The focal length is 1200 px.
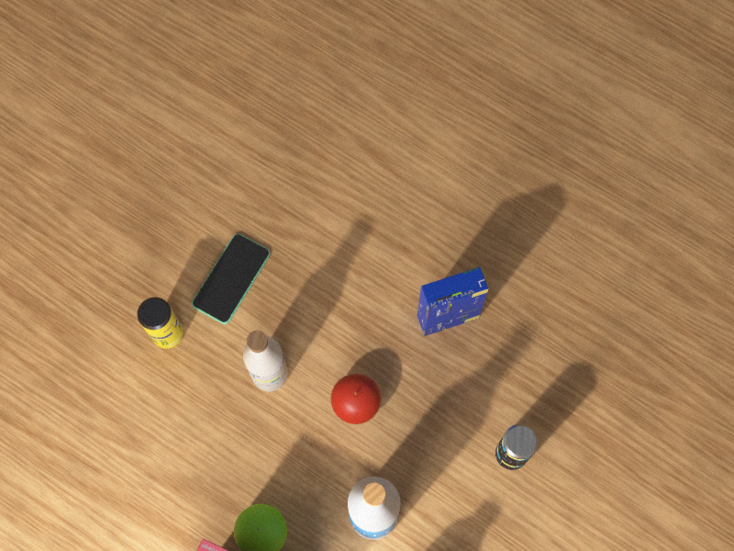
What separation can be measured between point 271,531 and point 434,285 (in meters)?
0.450

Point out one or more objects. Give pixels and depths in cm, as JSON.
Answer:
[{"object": "bottle", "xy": [265, 362], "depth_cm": 180.7}, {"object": "box", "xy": [451, 301], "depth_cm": 182.6}]

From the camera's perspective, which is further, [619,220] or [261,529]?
[619,220]

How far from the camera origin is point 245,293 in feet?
6.574

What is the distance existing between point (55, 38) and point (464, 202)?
0.791 m

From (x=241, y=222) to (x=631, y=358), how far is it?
27.25 inches

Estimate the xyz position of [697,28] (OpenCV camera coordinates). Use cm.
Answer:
(59.3, -44.2, 215.1)

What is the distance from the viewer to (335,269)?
79.65 inches

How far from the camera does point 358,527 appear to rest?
176.8cm

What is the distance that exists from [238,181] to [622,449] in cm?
78.5

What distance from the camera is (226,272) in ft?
6.607

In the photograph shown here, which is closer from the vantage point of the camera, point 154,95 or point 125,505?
point 125,505

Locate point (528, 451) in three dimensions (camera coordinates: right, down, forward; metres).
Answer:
(0.243, 0.264, 1.799)

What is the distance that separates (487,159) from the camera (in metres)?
2.080

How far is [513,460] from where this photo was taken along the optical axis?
182.8 centimetres

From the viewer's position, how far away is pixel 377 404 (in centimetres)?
190.2

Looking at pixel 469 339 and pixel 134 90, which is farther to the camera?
pixel 134 90

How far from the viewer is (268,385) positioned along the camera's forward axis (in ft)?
6.278
